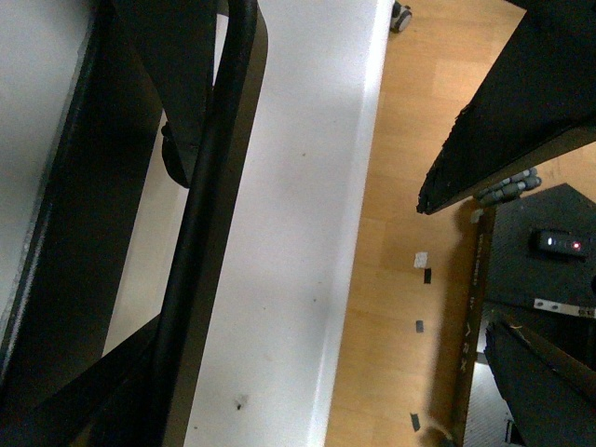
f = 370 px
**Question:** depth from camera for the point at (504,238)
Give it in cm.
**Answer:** 79.3 cm

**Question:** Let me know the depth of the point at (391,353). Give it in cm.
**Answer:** 93.8 cm

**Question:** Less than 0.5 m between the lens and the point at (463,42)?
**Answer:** no

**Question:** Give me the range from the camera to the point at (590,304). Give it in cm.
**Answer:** 75.4 cm

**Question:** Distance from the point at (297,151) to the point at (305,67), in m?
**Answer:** 0.063 m

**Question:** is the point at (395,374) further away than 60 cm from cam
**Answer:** yes

